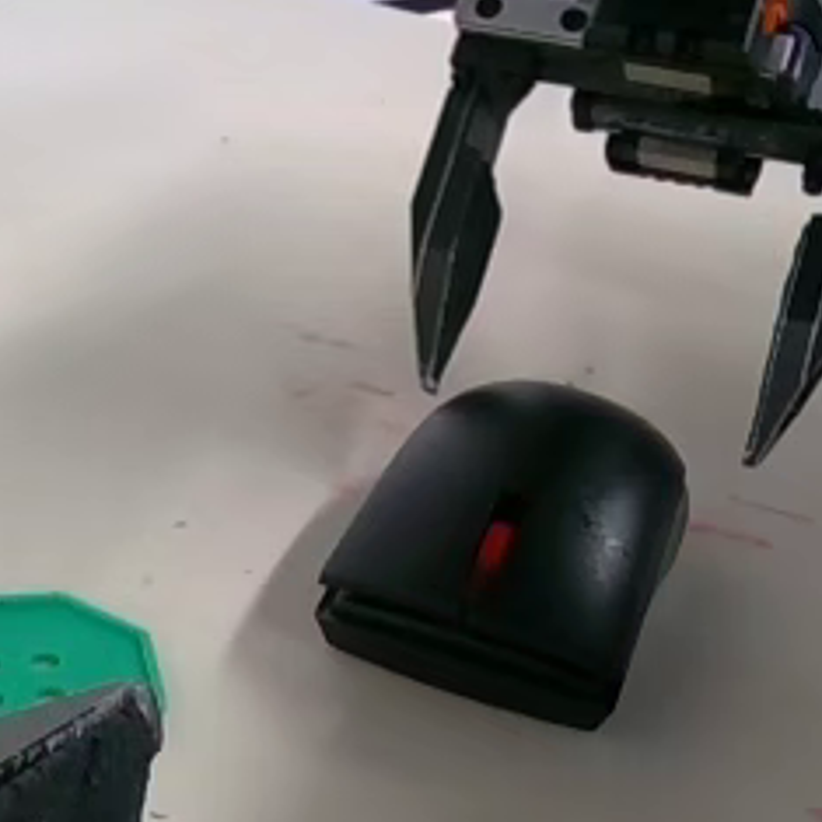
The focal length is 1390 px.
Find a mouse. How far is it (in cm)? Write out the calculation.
Position in the image: (498, 568)
Edges: (374, 487), (652, 593)
Apparent size = sqrt((652 - 374)^2 + (593 - 487)^2) = 298 px
Actual size: about 5.6 cm
Depth = focal length * actual size / apparent size = 1390 * 5.6 / 298 = 26.1 cm
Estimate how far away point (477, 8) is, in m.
0.309
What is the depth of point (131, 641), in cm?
24.0
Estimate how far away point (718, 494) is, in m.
0.336
